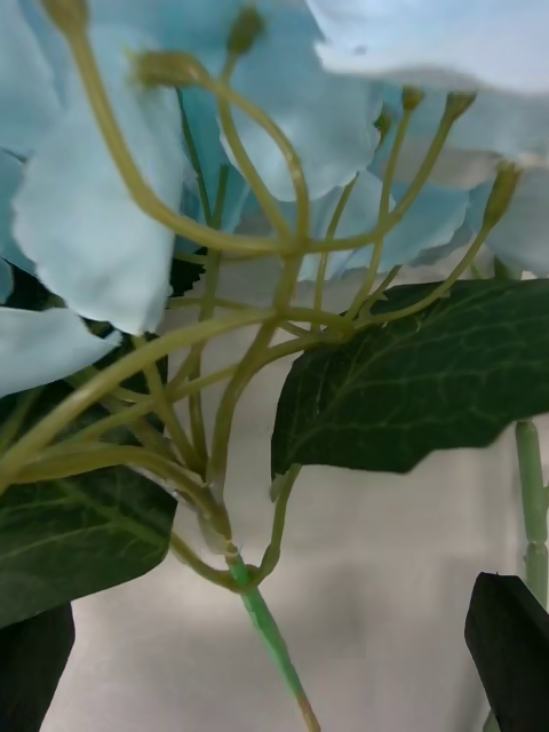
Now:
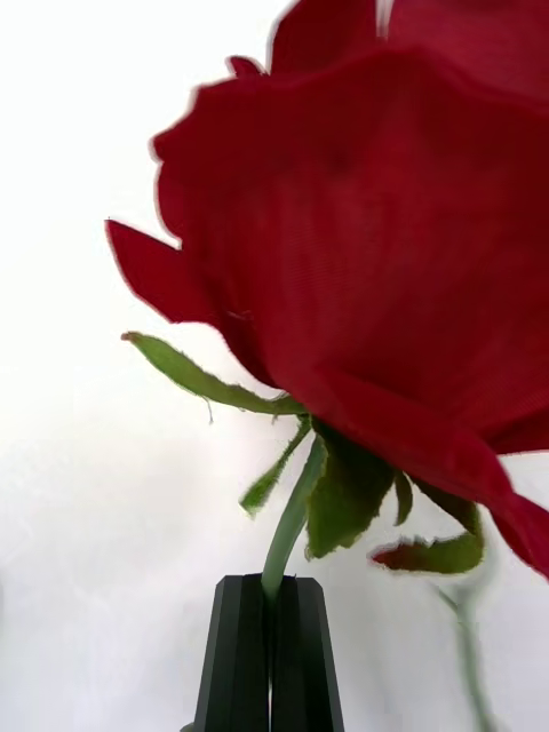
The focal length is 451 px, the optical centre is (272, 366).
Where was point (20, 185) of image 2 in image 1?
out of view
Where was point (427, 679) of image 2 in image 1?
out of view
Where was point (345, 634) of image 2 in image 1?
out of view
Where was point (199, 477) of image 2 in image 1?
out of view
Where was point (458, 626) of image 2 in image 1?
out of view
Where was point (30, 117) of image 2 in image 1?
out of view
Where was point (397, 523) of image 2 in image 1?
out of view
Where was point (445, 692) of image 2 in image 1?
out of view
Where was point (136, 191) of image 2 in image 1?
out of view
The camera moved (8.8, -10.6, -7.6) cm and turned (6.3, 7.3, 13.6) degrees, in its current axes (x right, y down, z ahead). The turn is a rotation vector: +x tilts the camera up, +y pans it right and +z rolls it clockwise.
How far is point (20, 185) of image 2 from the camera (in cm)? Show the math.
Same point in image 1: out of view, so can't triangulate
Estimated depth: about 18.6 cm
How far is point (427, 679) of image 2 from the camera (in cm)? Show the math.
Same point in image 1: out of view, so can't triangulate
Estimated depth: about 22.5 cm
